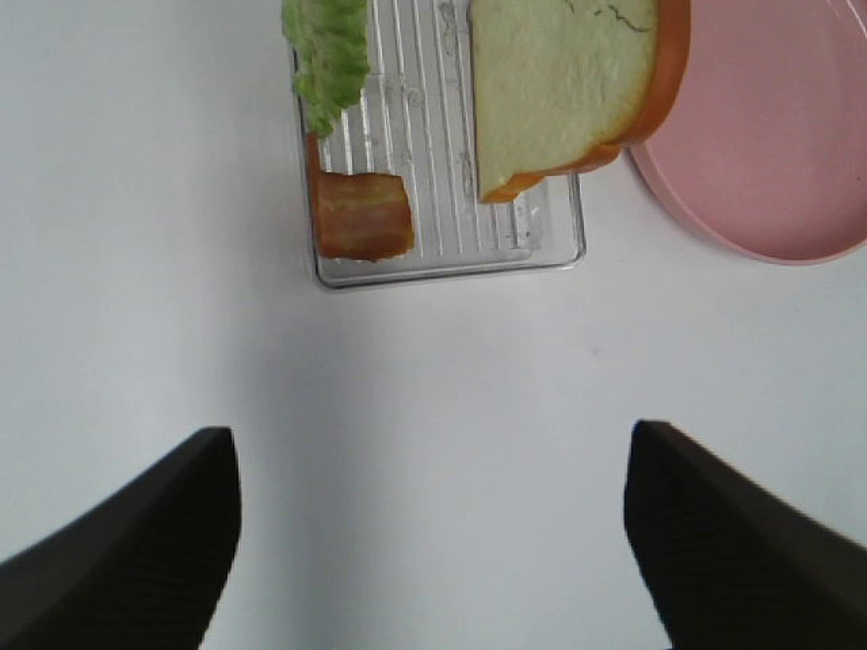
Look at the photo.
Forward distance along the approach axis, fingertips to the round pink plate at (756, 156)?
Answer:
308 mm
What forward distance along the tool axis separates the fingertips from the tray at (408, 129)?
Answer:
264 mm
wrist camera: gripper needs up or down to point at the tray at (408, 129)?
Answer:
Up
Is it a move to the right to line the TCP up with the round pink plate at (756, 156)?
Answer:
Yep
Quick one: lateral offset from the jaws to the tray at (408, 129)?
Answer:
Left 8 mm
